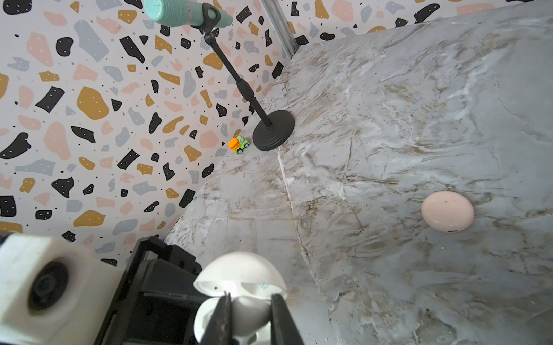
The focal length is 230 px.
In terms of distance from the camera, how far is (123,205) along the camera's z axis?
562 mm

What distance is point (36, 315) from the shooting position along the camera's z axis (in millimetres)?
80

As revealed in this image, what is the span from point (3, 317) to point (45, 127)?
54.6 cm

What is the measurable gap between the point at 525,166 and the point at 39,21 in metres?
0.797

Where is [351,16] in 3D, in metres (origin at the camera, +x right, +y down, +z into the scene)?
(0.192, -0.382, 0.638)

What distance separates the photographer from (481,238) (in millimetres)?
293

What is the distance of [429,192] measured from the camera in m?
0.345

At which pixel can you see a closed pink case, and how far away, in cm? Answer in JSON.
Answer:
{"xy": [447, 211], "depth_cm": 30.5}

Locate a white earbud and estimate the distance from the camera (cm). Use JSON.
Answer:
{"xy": [249, 316], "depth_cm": 9.2}

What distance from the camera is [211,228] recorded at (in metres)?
0.517

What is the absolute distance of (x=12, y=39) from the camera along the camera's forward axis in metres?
0.380

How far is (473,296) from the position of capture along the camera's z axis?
0.882 ft

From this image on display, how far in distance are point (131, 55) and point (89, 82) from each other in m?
0.110

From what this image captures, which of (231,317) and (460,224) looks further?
(460,224)

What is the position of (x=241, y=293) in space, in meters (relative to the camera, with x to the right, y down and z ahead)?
(-0.018, 0.056, 0.113)

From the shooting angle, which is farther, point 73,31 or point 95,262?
point 73,31

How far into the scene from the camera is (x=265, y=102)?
70.0 cm

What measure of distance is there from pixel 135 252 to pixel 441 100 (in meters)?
0.479

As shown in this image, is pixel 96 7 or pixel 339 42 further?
pixel 339 42
